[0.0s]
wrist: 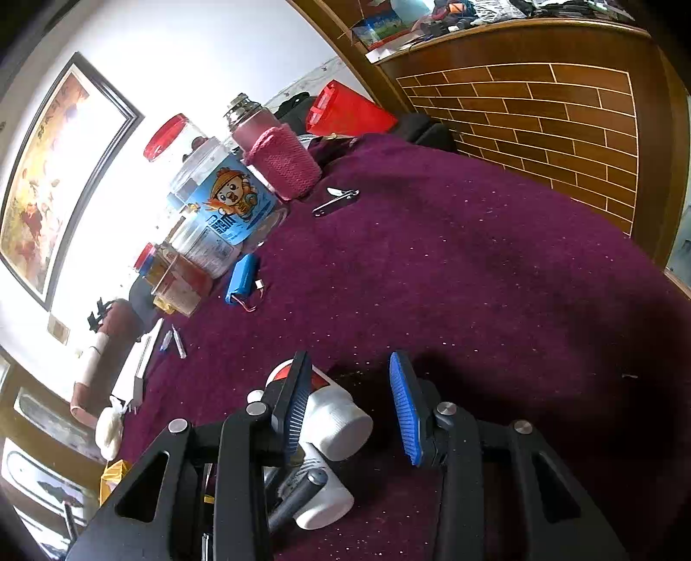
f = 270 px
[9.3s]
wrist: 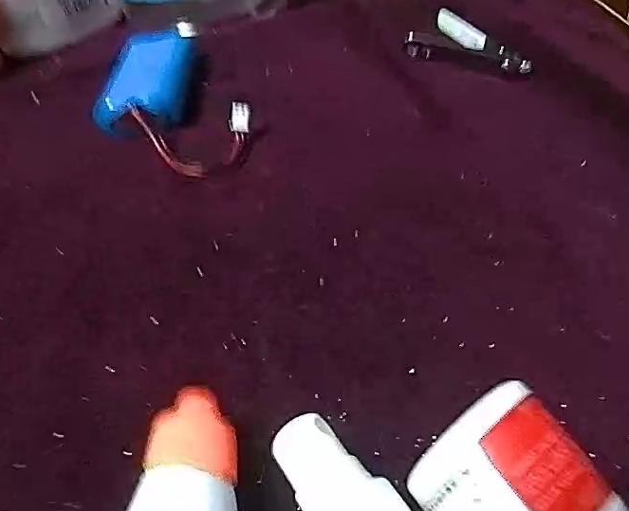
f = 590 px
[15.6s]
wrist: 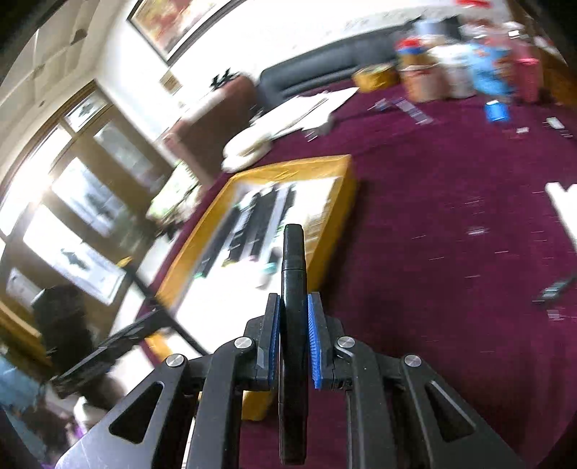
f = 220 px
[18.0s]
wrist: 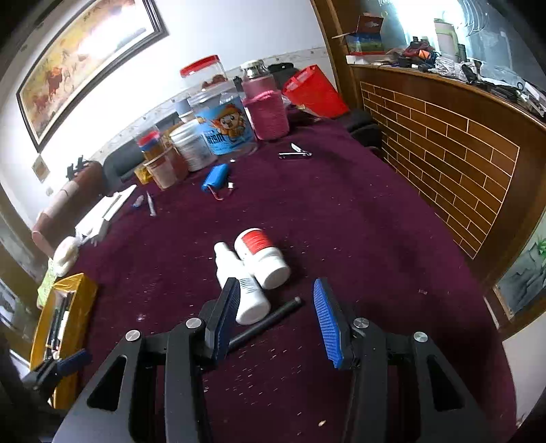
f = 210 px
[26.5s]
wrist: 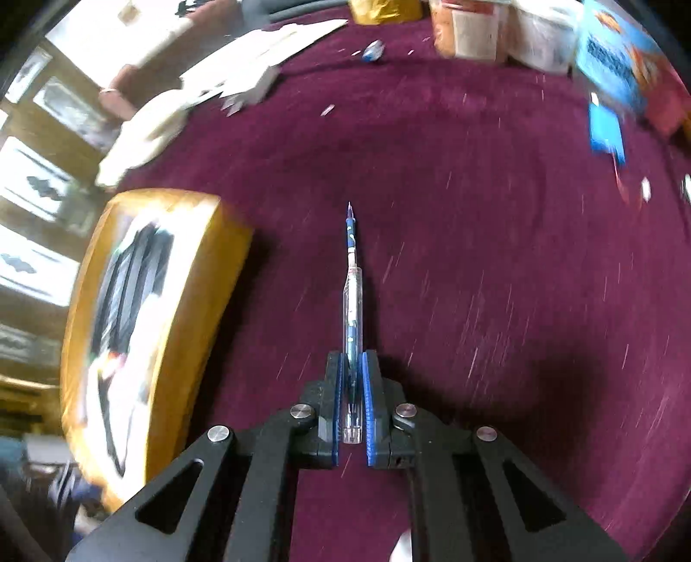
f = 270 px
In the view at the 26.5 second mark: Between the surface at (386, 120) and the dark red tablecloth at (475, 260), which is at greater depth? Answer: the surface at (386, 120)
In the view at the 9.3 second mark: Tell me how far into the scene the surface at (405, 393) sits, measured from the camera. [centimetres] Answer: 15.4 centimeters
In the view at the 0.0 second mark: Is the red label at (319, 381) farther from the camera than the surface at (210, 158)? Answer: no
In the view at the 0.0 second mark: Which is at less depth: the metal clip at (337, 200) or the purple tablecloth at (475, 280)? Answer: the purple tablecloth
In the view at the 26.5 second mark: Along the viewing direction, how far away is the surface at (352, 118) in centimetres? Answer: 18.2 centimeters
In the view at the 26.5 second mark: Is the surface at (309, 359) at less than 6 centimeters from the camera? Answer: no
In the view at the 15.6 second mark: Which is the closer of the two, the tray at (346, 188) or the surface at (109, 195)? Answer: the tray at (346, 188)
